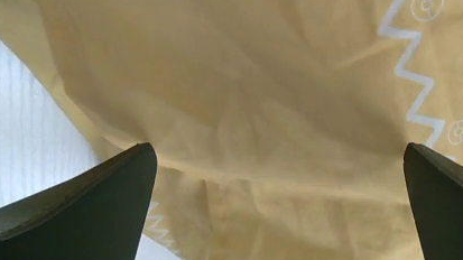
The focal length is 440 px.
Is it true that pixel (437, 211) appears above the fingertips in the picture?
no

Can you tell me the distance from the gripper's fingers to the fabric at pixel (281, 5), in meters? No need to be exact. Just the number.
0.05

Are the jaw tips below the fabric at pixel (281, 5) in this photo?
yes

